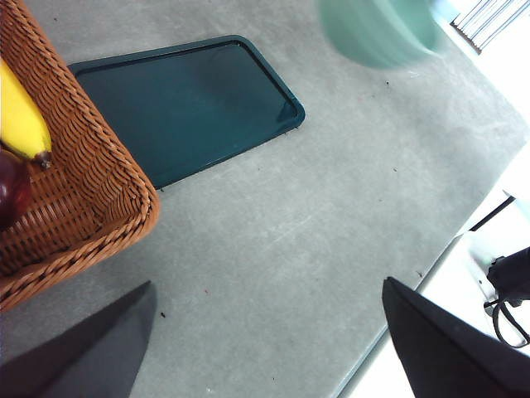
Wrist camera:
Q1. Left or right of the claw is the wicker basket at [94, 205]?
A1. Left.

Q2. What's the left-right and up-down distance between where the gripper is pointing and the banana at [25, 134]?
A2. Left: 19.2 centimeters / up: 1.5 centimeters.

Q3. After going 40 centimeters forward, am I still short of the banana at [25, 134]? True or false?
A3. False.

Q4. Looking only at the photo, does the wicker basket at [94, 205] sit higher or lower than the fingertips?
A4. Higher.

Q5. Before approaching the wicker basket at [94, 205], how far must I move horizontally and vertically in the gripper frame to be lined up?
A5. Left: 15.4 centimeters / down: 4.9 centimeters.

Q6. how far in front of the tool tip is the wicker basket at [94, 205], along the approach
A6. 20.1 centimeters.

